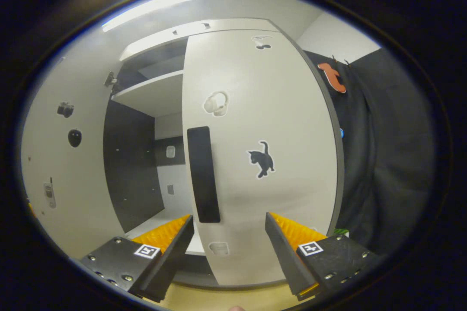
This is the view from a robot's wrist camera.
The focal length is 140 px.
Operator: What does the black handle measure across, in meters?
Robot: 0.029
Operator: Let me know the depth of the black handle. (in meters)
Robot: 0.165
